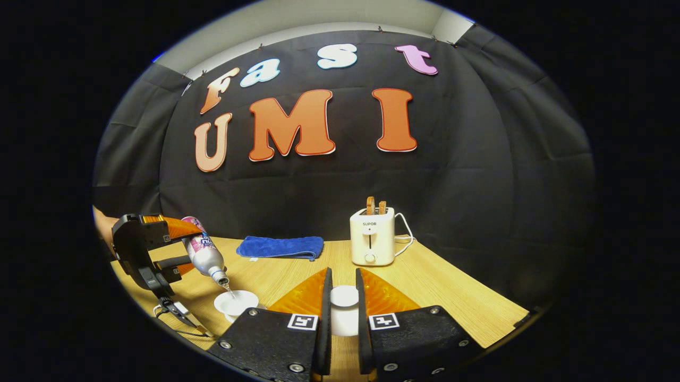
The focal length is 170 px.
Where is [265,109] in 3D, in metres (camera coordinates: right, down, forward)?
(-0.335, -0.434, 0.610)

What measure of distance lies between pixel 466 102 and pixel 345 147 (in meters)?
0.565

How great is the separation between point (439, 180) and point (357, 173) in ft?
1.057

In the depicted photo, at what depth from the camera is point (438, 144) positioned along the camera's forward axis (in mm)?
553

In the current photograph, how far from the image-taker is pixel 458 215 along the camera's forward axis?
53.6cm

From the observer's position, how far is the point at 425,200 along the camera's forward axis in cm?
61.0

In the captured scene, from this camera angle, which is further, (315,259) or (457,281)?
(315,259)

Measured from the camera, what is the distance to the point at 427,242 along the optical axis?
2.044ft

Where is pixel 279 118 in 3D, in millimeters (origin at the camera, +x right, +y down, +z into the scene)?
(-261, -367, 612)

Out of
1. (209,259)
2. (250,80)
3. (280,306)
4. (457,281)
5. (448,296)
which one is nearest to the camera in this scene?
(280,306)

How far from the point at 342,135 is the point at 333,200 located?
285mm

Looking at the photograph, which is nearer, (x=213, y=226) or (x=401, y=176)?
(x=401, y=176)

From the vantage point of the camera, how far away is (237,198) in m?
0.670

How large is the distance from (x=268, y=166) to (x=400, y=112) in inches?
22.95

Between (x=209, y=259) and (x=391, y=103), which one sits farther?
(x=391, y=103)

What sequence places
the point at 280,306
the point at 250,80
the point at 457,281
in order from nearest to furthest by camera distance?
the point at 280,306, the point at 457,281, the point at 250,80

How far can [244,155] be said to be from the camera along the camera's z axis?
2.103 ft

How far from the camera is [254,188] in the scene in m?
0.660

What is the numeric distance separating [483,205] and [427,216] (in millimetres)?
241

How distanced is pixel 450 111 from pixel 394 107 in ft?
0.815

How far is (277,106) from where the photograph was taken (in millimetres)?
606

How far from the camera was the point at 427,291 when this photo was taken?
0.864ft

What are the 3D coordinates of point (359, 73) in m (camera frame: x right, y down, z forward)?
(0.078, -0.602, 0.553)
